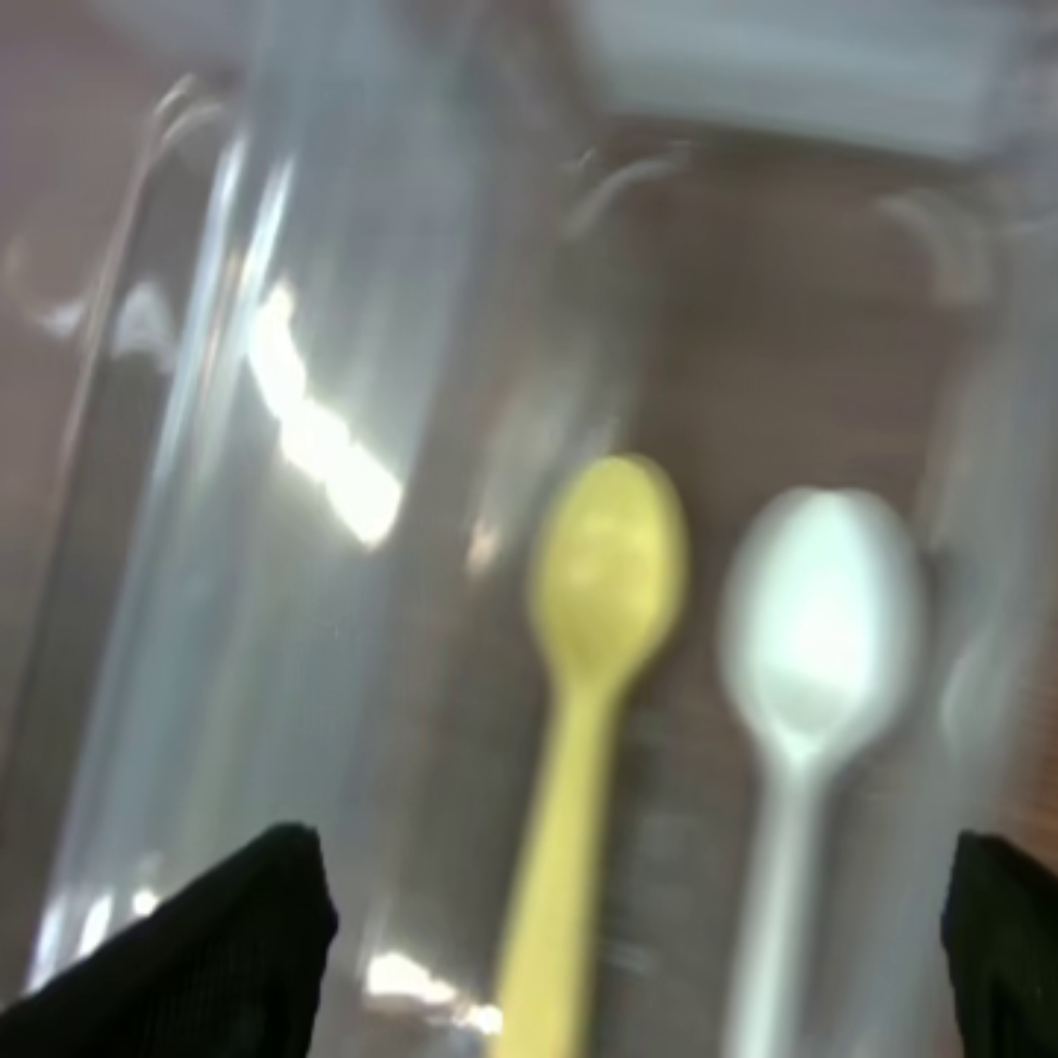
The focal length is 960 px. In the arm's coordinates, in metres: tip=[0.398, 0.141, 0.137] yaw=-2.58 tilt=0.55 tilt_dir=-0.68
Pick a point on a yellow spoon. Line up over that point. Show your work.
Yellow spoon: at (606, 556)
Where the gripper would land: (745, 723)
Error right in the image: about -0.033 m
Error up in the image: about 0.040 m
Image right, in the arm's axes = (cos(yaw), sin(yaw)) = (cos(-2.58), sin(-2.58)) = (-0.846, -0.533)
Image up, in the arm's axes = (-sin(yaw), cos(yaw)) = (0.533, -0.846)
Move = error right * image right + error up * image up = -0.033 * (-0.846, -0.533) + 0.040 * (0.533, -0.846) = (0.049, -0.016) m
Target = tip + move = (0.398, 0.141) + (0.049, -0.016) = (0.447, 0.125) m
Distance to move = sqrt(0.049^2 + (-0.016)^2) = 0.052 m
Already lined up (within 0.02 m)? 0.052 >= 0.02, so no
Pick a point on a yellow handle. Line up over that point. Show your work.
Yellow handle: at (556, 897)
Where the gripper would land: (745, 723)
Error right in the image: about -0.047 m
Error up in the image: about -0.045 m
Image right, in the arm's axes = (cos(yaw), sin(yaw)) = (cos(-2.58), sin(-2.58)) = (-0.846, -0.533)
Image up, in the arm's axes = (-sin(yaw), cos(yaw)) = (0.533, -0.846)
Move = error right * image right + error up * image up = -0.047 * (-0.846, -0.533) + (-0.045) * (0.533, -0.846) = (0.016, 0.063) m
Target = tip + move = (0.398, 0.141) + (0.016, 0.063) = (0.414, 0.204) m
Distance to move = sqrt(0.016^2 + 0.063^2) = 0.065 m
Already lined up (within 0.02 m)? 0.065 >= 0.02, so no
